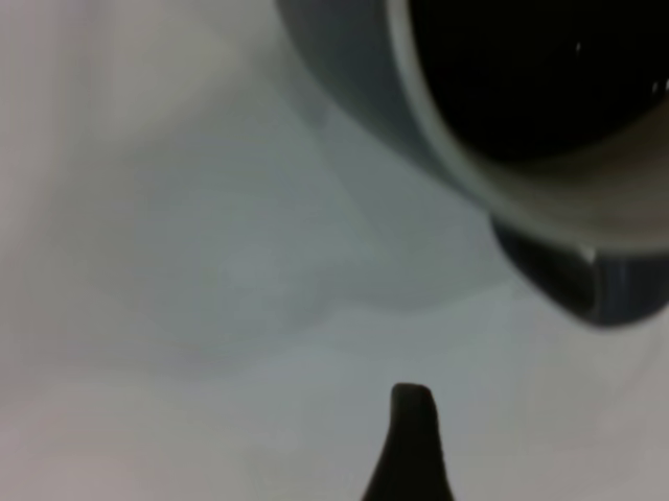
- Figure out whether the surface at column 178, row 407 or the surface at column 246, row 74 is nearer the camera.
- the surface at column 246, row 74
